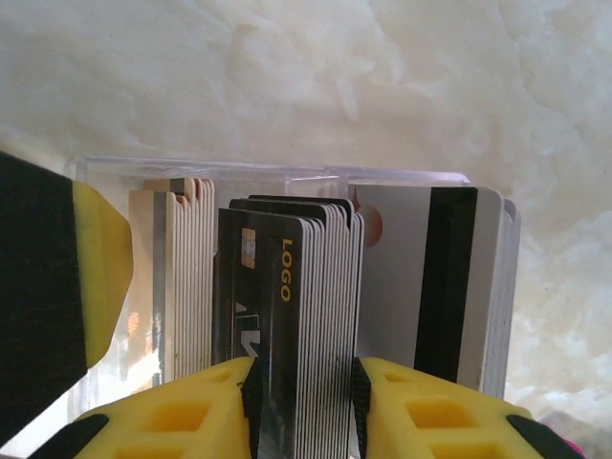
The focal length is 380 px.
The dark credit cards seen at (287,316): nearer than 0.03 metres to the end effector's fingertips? yes
